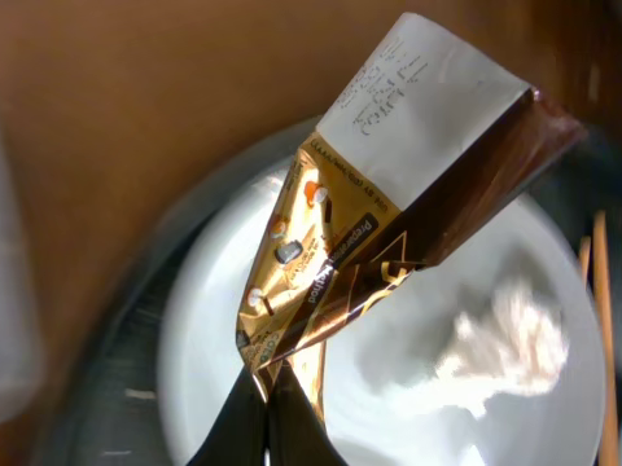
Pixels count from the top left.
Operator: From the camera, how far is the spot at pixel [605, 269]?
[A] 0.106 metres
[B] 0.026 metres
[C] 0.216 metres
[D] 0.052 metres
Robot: [C]
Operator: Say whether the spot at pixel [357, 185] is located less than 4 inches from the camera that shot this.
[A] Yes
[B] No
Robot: [A]
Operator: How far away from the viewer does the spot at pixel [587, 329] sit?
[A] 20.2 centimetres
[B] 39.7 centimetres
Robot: [A]
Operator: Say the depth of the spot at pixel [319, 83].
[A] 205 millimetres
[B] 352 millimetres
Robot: [A]
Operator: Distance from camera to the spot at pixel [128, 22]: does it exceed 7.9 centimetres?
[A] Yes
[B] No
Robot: [A]
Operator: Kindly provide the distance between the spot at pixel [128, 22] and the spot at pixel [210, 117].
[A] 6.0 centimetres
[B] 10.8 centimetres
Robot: [A]
